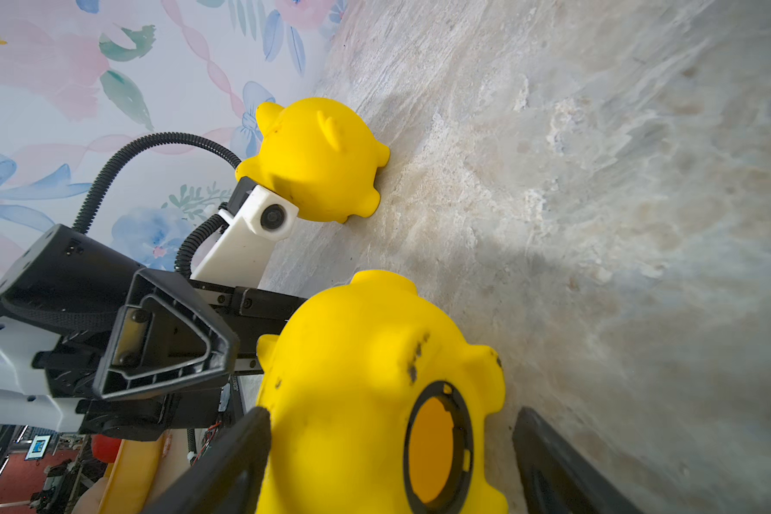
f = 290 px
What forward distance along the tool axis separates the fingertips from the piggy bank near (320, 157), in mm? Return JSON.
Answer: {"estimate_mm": 176}
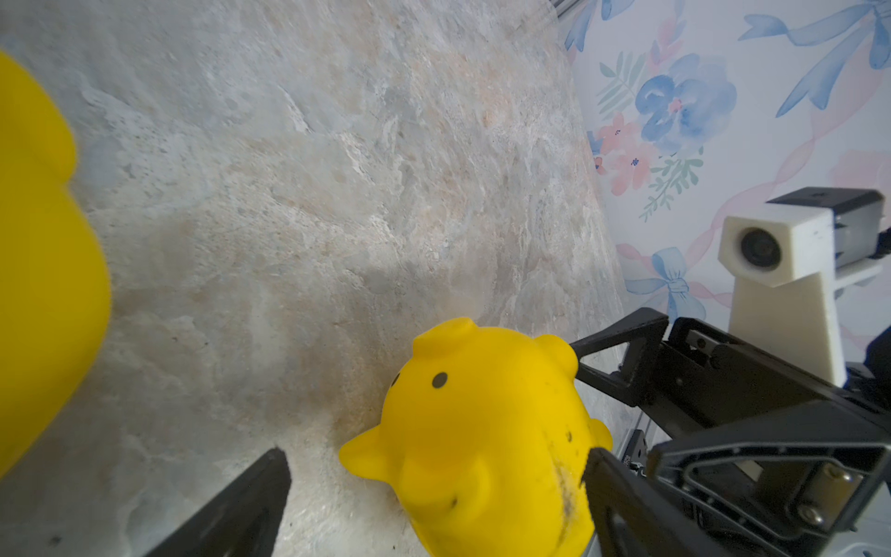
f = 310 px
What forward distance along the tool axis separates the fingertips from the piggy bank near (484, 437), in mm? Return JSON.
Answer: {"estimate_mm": 16}
